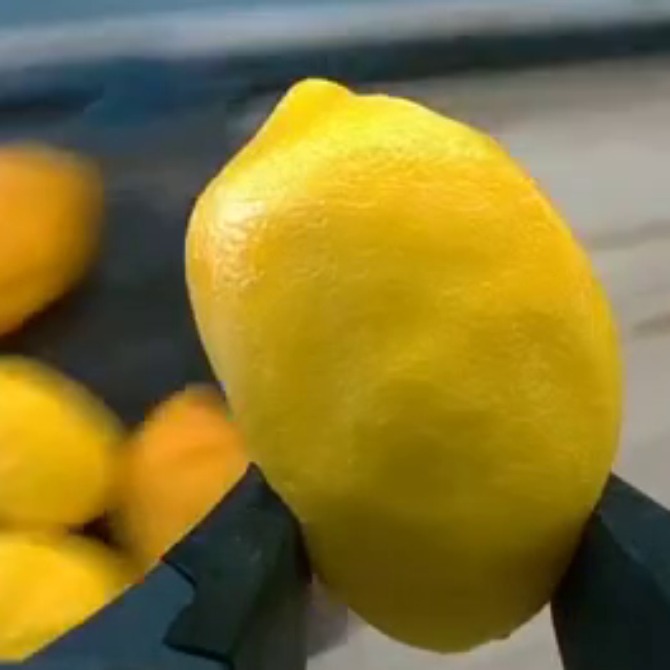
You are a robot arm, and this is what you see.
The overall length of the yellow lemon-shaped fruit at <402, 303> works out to 62 millimeters.
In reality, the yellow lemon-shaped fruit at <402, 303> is 41 millimeters wide.
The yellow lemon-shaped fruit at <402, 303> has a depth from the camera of 81 millimeters.
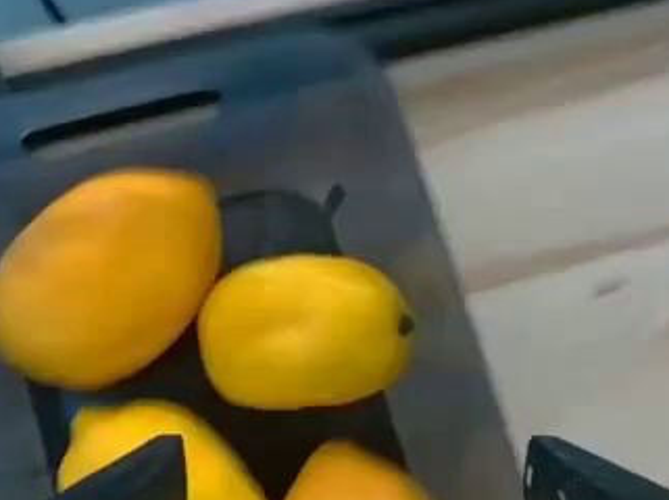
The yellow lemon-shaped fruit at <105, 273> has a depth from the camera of 191 millimeters.
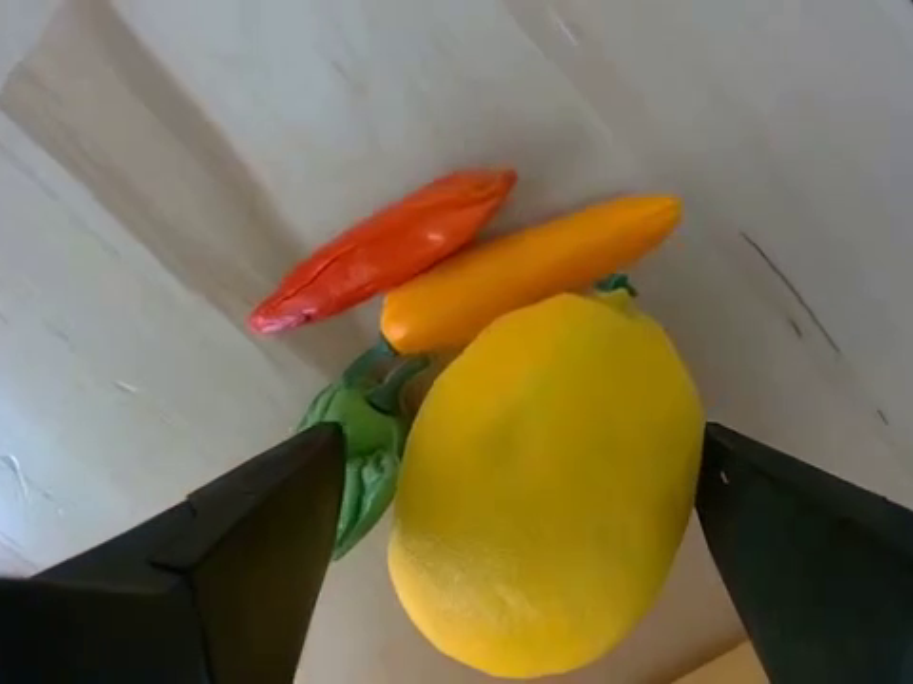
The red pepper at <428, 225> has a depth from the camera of 110 millimeters.
